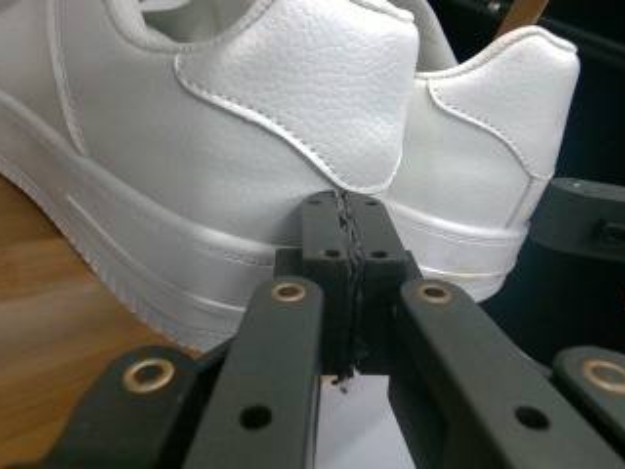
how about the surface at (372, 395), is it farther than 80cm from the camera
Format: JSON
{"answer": false}
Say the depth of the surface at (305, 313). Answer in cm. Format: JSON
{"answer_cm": 6.9}
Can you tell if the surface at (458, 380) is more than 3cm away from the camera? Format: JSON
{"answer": true}
